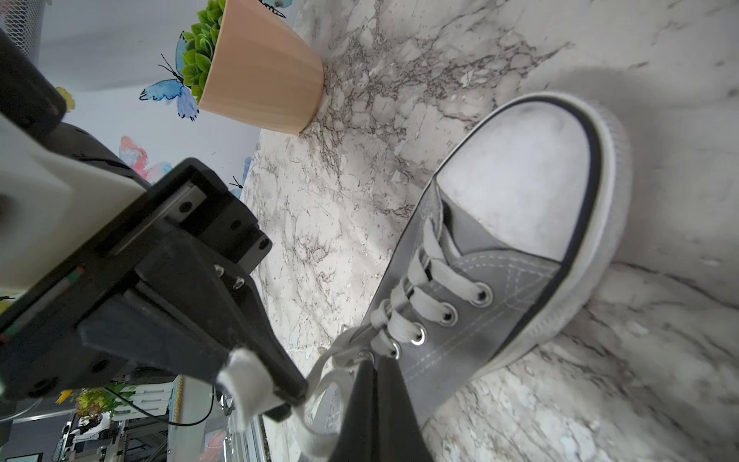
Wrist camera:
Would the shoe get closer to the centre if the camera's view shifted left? no
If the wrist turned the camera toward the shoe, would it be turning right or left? right
